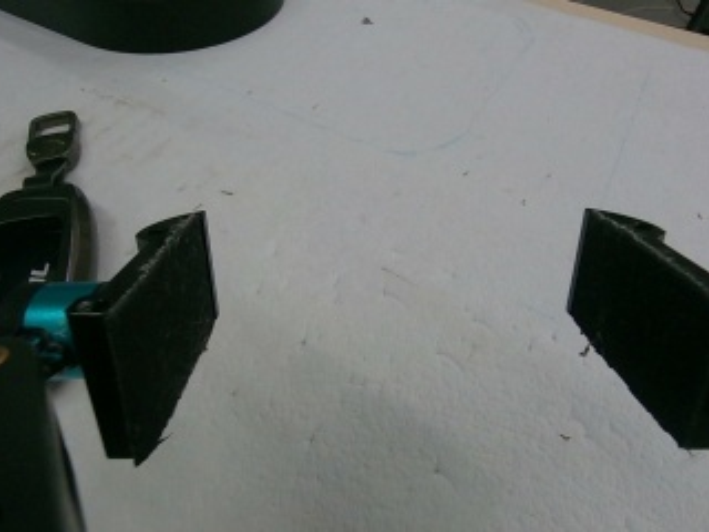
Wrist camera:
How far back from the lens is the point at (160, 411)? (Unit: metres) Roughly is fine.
0.08 metres.
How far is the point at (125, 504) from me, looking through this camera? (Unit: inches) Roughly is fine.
5 inches.
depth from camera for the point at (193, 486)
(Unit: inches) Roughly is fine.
5 inches.
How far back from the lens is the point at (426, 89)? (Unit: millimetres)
265 millimetres.
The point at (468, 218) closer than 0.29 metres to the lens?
Yes.
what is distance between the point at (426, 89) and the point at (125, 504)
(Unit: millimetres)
235 millimetres.
